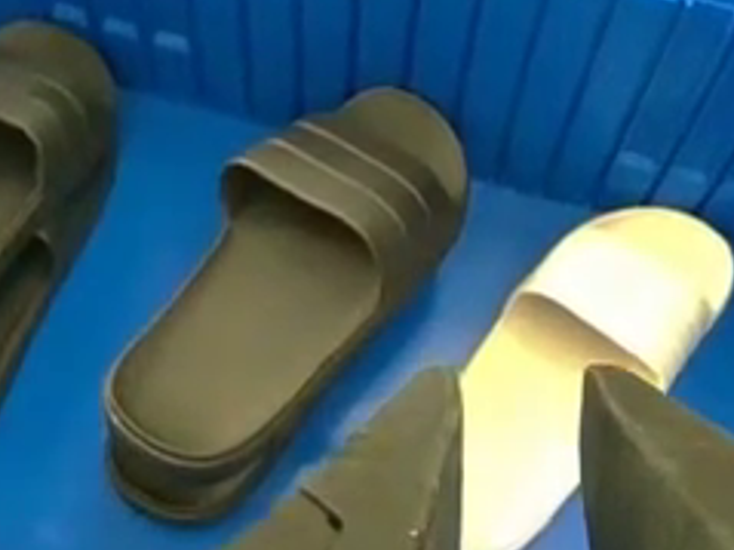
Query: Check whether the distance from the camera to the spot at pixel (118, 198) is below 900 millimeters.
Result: yes
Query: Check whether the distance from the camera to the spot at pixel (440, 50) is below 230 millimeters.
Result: no
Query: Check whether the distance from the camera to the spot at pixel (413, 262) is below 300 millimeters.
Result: no
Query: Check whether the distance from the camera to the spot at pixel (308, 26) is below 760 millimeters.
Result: yes
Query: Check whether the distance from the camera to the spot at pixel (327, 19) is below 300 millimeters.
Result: no
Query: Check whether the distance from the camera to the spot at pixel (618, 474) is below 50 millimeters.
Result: no
